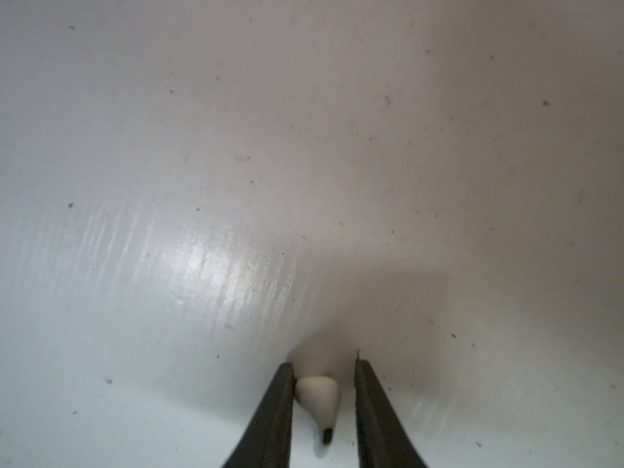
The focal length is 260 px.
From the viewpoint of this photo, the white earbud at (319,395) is 4 inches away.
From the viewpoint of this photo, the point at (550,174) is 3 inches away.
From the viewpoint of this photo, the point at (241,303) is 4 inches away.
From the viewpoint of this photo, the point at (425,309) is 4 inches away.
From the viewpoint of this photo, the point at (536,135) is 3 inches away.
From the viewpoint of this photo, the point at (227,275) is 4 inches away.
